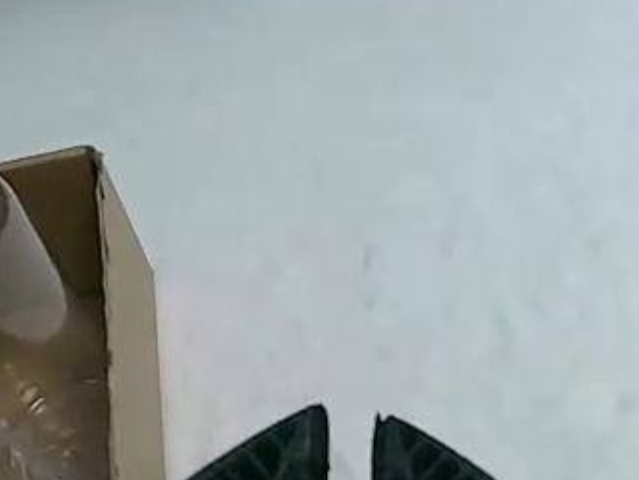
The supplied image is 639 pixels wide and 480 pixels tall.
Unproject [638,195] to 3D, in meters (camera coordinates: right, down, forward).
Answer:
(0.115, -0.016, 0.322)

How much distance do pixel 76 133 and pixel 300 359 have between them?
170 millimetres

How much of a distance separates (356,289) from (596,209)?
0.092 meters

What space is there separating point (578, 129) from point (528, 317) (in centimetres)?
10.1

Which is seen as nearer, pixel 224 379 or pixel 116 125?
pixel 224 379

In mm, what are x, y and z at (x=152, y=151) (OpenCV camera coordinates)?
(-69, -36, 384)

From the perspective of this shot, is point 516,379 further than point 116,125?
No

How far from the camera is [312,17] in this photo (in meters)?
0.440

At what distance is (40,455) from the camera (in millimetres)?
269

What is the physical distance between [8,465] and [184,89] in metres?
0.198

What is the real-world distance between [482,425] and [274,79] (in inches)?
8.07

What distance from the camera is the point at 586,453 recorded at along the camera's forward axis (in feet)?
0.813

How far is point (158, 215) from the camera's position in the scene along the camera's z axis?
0.353 meters

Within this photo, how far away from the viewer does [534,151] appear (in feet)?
1.141

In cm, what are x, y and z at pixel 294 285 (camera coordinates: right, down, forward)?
(-0.9, 1.6, 31.4)

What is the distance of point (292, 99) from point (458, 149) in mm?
81

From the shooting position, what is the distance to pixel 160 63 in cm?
43.1

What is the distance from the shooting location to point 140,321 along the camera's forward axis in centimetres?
28.1

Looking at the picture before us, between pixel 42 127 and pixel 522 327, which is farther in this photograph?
pixel 42 127

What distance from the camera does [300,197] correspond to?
0.348m

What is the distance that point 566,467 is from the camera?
0.246m
